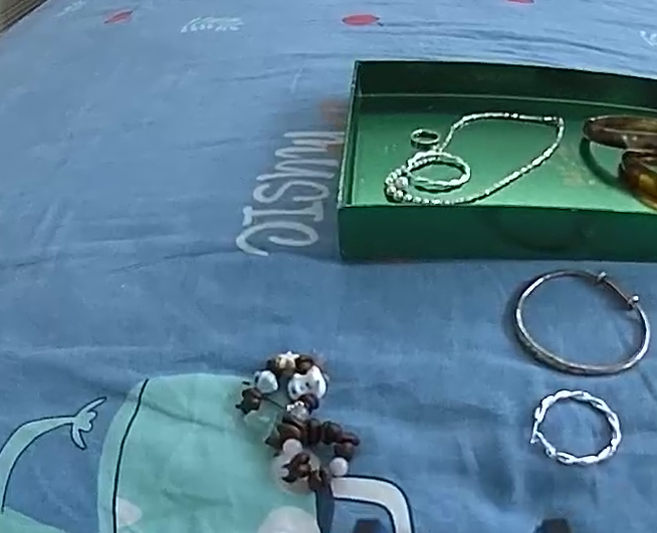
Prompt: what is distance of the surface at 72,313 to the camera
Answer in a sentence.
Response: The camera is 33.6cm from the surface at 72,313.

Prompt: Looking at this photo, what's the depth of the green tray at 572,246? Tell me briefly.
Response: 32.1cm.

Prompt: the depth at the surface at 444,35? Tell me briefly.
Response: 63.6cm or so.

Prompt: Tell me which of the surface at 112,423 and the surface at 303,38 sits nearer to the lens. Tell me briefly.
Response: The surface at 112,423, it seems.

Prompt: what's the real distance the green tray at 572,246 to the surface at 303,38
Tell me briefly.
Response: About 42.9cm apart.

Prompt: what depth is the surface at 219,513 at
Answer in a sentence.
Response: The depth is 23.8cm.

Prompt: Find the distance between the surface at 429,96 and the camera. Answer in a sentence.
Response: The camera is 49.4cm from the surface at 429,96.

